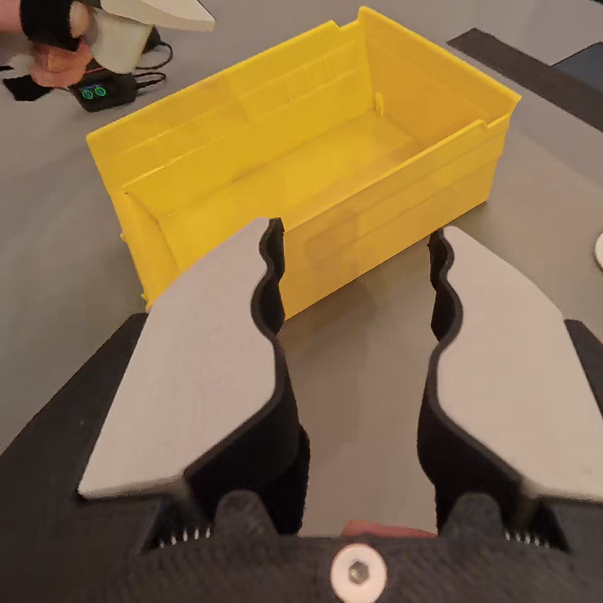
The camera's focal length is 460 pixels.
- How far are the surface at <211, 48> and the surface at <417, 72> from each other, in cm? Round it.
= 43
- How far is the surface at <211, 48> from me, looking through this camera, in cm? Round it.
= 68
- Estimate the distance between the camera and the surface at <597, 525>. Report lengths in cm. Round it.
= 6
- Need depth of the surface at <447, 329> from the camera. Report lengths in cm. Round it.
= 9
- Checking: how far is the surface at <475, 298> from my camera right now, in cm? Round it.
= 9
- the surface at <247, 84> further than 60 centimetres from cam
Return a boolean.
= false
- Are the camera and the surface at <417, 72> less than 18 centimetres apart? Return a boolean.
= false
